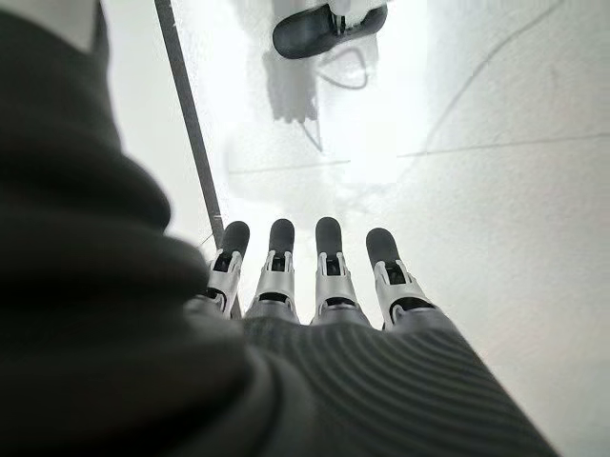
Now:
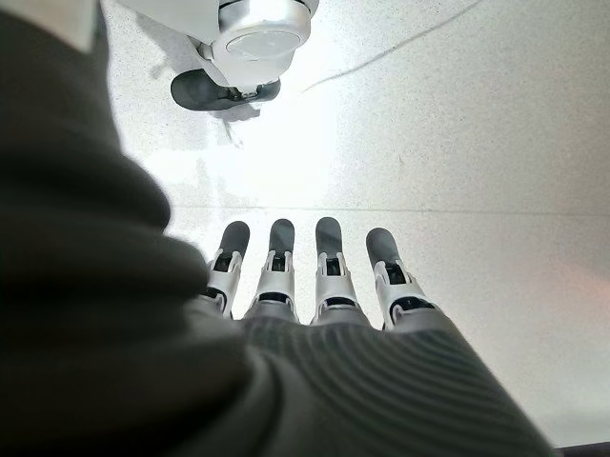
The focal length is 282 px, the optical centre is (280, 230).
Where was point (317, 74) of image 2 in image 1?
out of view
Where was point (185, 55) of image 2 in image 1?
[283, 3]
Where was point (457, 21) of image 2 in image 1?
out of view
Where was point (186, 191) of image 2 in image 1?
[291, 150]
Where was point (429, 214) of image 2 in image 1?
[600, 141]
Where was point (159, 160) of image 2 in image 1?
[264, 120]
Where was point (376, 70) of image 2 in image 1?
out of view
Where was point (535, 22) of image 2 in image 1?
out of view
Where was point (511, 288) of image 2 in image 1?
out of view
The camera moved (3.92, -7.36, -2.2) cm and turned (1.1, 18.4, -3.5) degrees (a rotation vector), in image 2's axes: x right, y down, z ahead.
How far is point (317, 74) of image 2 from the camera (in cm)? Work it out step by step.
Same point in image 1: out of view, so can't triangulate
Depth: about 50.9 cm
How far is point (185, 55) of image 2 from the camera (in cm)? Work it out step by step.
Same point in image 1: (283, 3)
Lens distortion: small
With the camera's turn undone = (283, 3) rotated by (-1.1, -18.4, 3.5) degrees = (205, 1)
Disparity in y = 1 - 55 = -54 px
Pixels from centre = 1 - 230 = -229 px
Depth = (focal length * move down - pixels from centre * move ahead) / disparity = (282 * (-7.36) - (-229) * (-2.2)) / (-54) = (-2075.52 - 503.8) / (-54) = -2579.32 / (-54) = 47.8 cm
